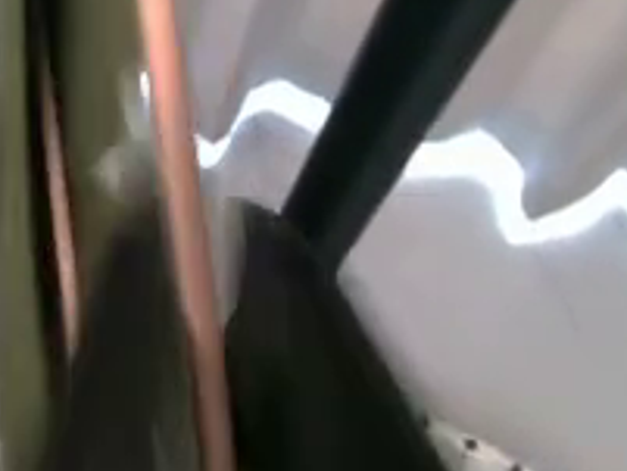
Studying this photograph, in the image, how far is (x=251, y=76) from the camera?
137.1cm

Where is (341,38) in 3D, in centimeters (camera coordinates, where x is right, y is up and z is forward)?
(2.9, 24.3, 127.0)

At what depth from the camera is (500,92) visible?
1329 millimetres

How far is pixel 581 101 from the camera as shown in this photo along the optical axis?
1.336 m

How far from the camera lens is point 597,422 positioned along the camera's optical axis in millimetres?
1348

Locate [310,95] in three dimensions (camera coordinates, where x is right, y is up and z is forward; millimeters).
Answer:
(-9, 191, 1387)

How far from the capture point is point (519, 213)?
1440 millimetres

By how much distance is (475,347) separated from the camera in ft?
4.406

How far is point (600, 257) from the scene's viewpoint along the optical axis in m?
1.448

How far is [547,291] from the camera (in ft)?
4.601

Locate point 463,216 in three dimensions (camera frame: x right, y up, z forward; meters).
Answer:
(0.193, 0.026, 1.412)

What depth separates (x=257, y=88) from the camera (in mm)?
1401
